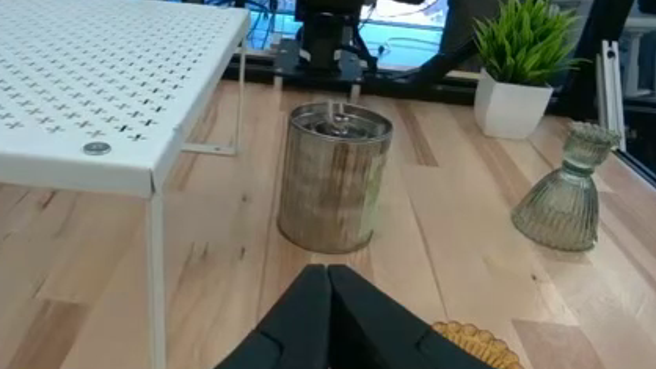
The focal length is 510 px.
Find the depth of pixel (80, 195). In cm, please.
43.3 cm

Please report the distance between the lens and pixel (369, 62). In cm, please.
81.2 cm

Is pixel (504, 145) out past 40 cm from the camera?
yep

Distance of pixel (504, 145) relative to pixel (543, 157), in cm?
4.9 cm

Compute the norm of the vector from pixel (597, 98) to pixel (369, 62). In cm, please.
33.8 cm

For this image, determine the depth of pixel (517, 40). In cm, please.
64.9 cm

